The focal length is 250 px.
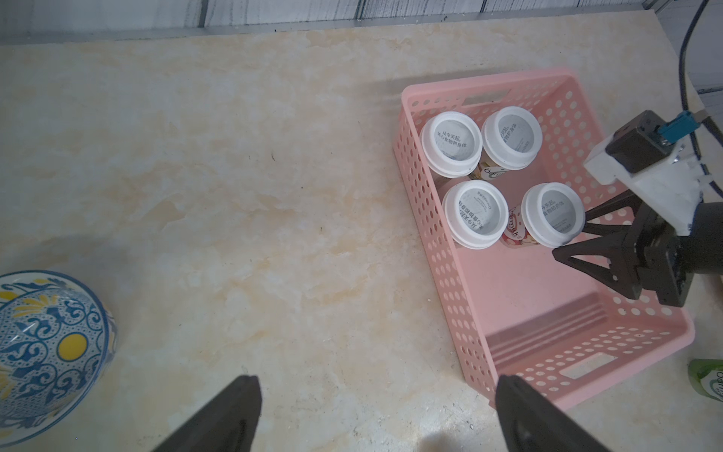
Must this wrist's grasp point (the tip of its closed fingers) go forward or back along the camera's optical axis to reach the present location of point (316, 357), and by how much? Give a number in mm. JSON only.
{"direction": "forward", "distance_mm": 182}

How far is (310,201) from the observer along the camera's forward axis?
31.4cm

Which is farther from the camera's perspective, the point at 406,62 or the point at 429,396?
the point at 406,62

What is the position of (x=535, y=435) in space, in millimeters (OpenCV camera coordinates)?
(46, 51, 70)

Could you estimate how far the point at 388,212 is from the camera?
32.8 centimetres

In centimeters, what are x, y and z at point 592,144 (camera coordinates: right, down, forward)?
(28.5, -11.0, 32.2)

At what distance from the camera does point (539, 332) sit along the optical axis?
1.070ft

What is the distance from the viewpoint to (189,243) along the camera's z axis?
0.280m

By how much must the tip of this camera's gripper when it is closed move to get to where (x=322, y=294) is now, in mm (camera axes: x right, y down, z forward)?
(-53, 13, 197)

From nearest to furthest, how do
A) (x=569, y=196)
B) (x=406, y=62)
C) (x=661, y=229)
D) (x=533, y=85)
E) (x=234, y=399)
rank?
(x=234, y=399)
(x=661, y=229)
(x=569, y=196)
(x=533, y=85)
(x=406, y=62)

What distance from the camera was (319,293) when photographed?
29.2 centimetres

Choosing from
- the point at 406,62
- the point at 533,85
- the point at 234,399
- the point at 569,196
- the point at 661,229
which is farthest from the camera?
the point at 406,62

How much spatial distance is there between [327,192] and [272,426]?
245 mm

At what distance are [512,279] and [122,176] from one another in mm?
483

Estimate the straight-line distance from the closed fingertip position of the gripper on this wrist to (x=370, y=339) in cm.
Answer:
20.5

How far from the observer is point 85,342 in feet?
0.779

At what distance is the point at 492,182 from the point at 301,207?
0.267 meters

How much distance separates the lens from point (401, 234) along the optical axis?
325mm

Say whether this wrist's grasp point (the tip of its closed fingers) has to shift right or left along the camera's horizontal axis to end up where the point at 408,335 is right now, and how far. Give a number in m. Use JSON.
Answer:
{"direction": "right", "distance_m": 0.047}

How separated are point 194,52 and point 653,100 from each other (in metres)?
0.777

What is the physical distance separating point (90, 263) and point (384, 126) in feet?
1.200

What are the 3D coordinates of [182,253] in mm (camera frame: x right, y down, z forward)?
(-203, 18, 277)

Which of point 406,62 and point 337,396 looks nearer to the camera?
point 337,396

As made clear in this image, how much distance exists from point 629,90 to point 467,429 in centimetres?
61.5

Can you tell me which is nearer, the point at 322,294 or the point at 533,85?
the point at 322,294

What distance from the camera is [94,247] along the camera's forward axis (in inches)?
10.36

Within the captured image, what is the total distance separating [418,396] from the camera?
287mm
